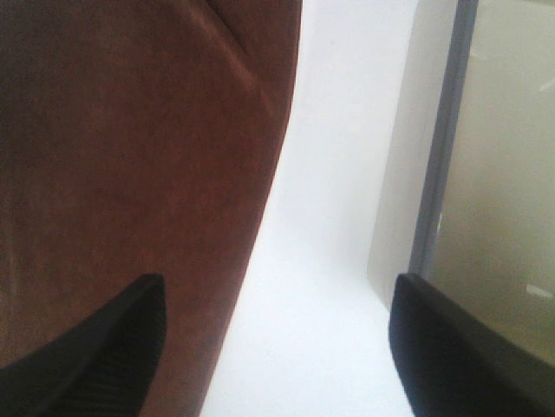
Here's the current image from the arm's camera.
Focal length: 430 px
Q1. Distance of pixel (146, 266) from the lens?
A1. about 16.1 inches

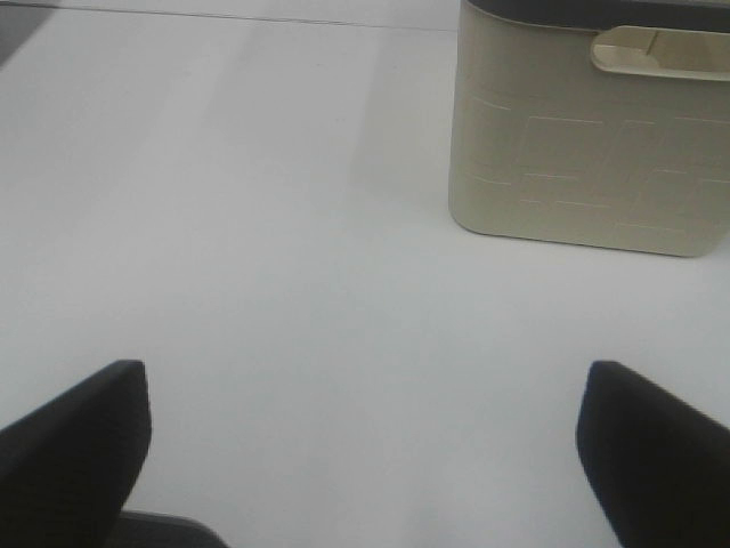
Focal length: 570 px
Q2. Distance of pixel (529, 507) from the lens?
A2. about 12.9 inches

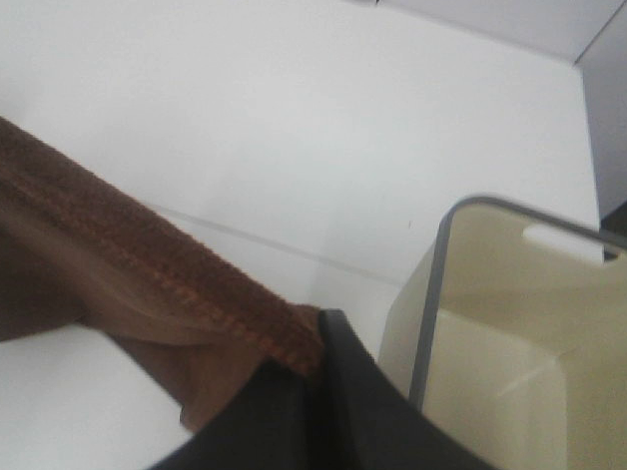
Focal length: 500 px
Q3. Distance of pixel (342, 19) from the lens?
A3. about 33.6 inches

